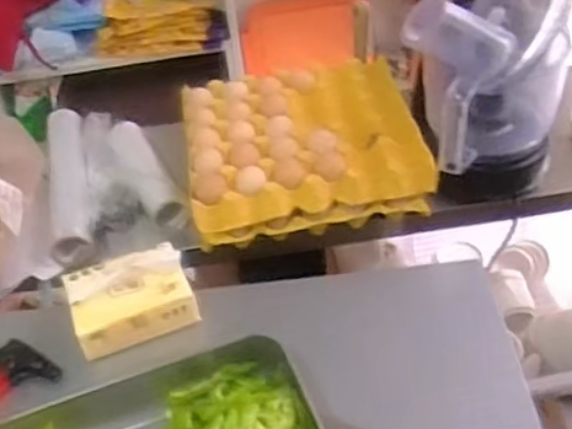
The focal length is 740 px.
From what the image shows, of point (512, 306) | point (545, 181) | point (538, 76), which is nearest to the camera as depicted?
point (538, 76)

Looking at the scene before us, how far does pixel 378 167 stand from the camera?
2.861 ft

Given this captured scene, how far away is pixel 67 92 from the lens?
7.125 feet

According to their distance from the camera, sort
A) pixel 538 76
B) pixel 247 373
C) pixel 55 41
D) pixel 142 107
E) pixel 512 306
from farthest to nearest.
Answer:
pixel 142 107
pixel 55 41
pixel 512 306
pixel 538 76
pixel 247 373

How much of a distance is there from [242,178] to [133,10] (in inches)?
37.84

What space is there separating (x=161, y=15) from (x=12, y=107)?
0.455m

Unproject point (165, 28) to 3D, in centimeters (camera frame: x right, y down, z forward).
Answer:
(-27.5, -42.3, 170.3)

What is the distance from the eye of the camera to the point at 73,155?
3.419 ft

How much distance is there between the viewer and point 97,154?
3.490ft

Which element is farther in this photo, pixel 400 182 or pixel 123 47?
pixel 123 47

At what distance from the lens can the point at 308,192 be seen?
87.6 cm

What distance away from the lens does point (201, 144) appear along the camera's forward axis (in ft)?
3.090

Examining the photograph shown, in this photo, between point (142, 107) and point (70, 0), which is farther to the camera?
point (142, 107)

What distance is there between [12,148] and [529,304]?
0.856 metres

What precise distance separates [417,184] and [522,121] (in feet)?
0.487

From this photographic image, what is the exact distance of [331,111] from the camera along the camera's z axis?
3.154 ft

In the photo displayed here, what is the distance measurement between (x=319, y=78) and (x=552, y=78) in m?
0.307

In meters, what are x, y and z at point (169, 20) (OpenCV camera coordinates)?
(-0.264, -0.438, 1.689)

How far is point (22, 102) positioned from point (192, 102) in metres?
0.961

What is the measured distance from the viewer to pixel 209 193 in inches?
34.03

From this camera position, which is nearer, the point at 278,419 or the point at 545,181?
the point at 278,419

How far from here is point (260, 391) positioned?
65.3 cm

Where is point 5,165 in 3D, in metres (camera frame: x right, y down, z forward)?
(-0.369, -0.065, 0.979)
